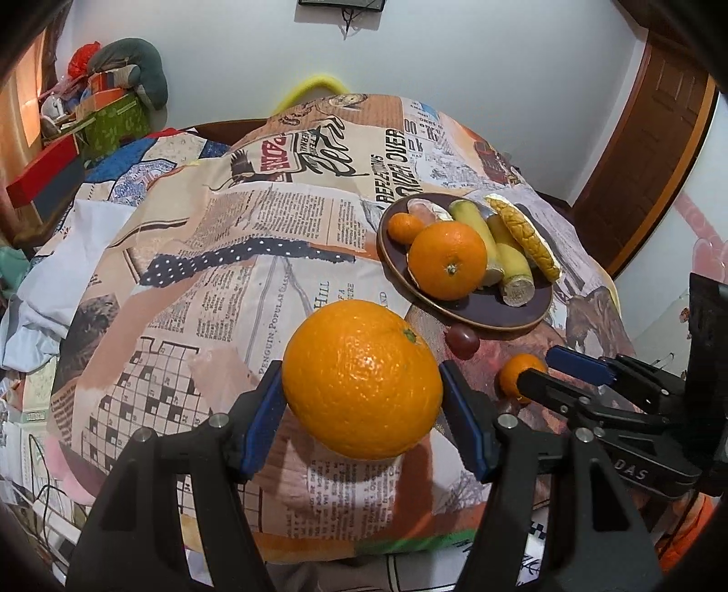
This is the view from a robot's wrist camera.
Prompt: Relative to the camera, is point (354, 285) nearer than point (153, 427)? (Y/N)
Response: N

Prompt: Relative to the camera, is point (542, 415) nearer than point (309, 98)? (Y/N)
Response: Y

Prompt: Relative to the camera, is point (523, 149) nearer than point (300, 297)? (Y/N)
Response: N

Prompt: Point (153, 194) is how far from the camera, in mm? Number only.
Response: 271

